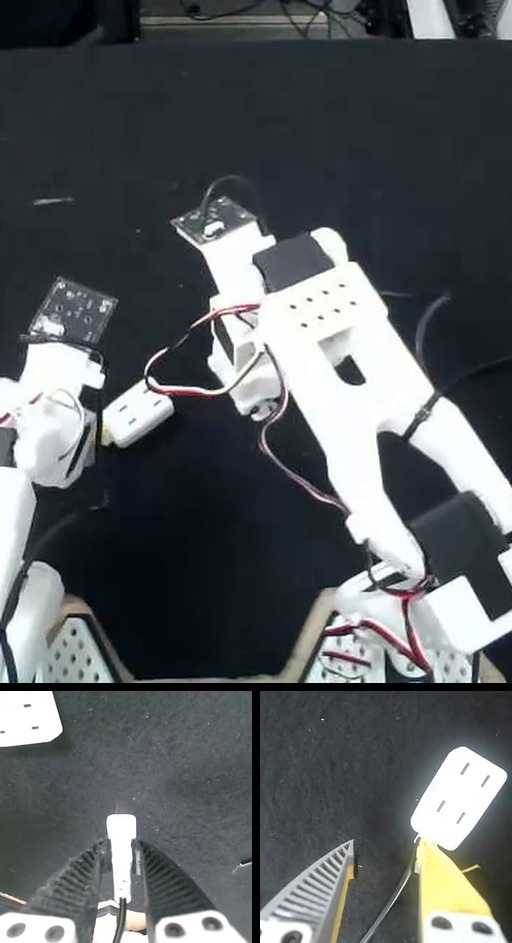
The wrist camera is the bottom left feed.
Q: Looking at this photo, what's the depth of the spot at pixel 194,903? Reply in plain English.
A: Seen from the camera, the spot at pixel 194,903 lies at a depth of 8.5 centimeters.
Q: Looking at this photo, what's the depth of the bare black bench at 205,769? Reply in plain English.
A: Seen from the camera, the bare black bench at 205,769 lies at a depth of 16.0 centimeters.
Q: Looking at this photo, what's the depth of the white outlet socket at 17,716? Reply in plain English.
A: Seen from the camera, the white outlet socket at 17,716 lies at a depth of 13.8 centimeters.
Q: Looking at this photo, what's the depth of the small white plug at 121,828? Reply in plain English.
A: Seen from the camera, the small white plug at 121,828 lies at a depth of 12.5 centimeters.
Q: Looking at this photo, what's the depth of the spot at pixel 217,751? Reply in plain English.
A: Seen from the camera, the spot at pixel 217,751 lies at a depth of 15.4 centimeters.
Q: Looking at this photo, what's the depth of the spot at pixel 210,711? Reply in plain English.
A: Seen from the camera, the spot at pixel 210,711 lies at a depth of 14.2 centimeters.
